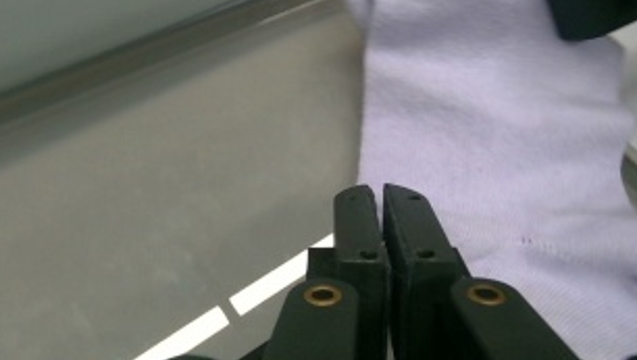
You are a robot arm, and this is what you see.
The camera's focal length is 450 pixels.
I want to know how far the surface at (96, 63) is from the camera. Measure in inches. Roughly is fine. Estimated at 6in.
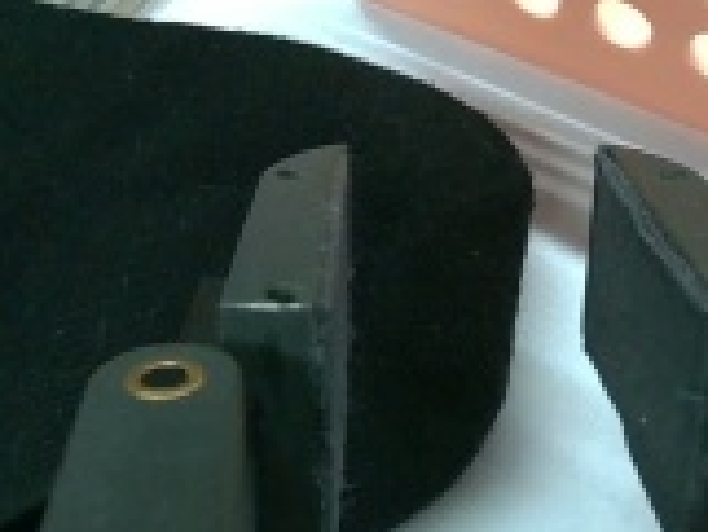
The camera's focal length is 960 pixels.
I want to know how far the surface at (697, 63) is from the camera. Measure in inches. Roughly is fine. Estimated at 5in.
